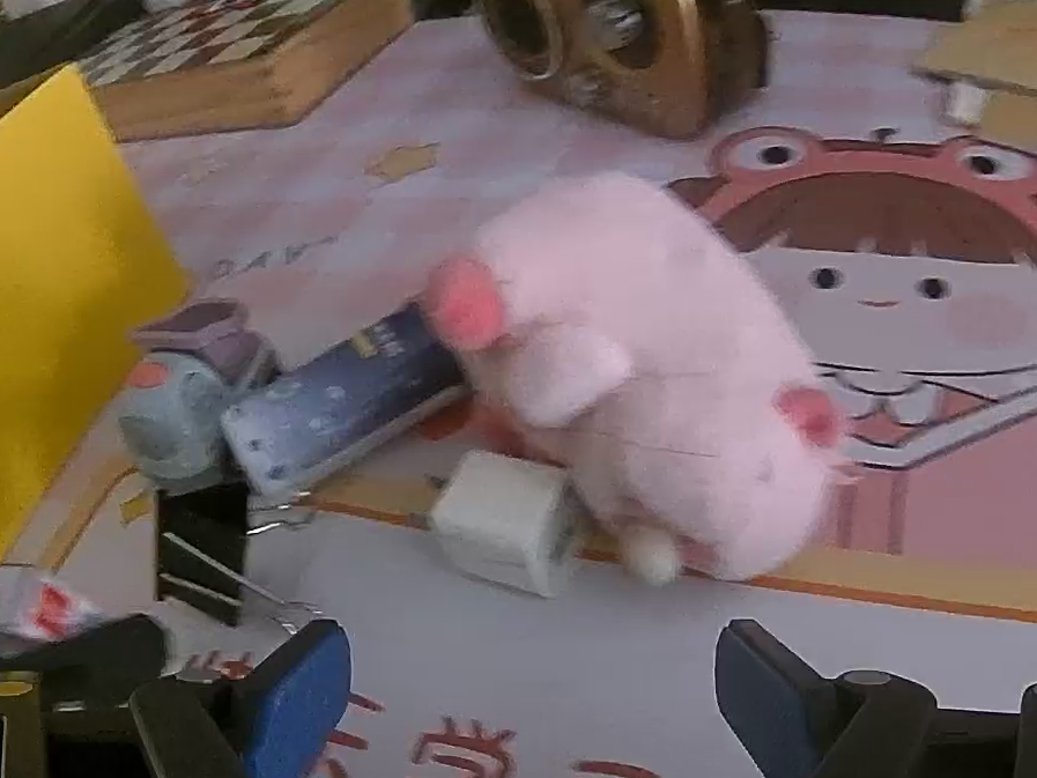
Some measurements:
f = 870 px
Operator: If the camera focused exactly on the pink plush pig, would the brown retro radio be blurred because it lies behind the focus or in front of the focus?
Robot: behind the focus
Operator: If someone said the brown retro radio is farther from the camera than the pink plush pig, would they be wrong or right?
Robot: right
Operator: A horizontal line sweeps up the photo from the bottom edge. Which of the brown retro radio or the pink plush pig does it touch first?
Robot: the pink plush pig
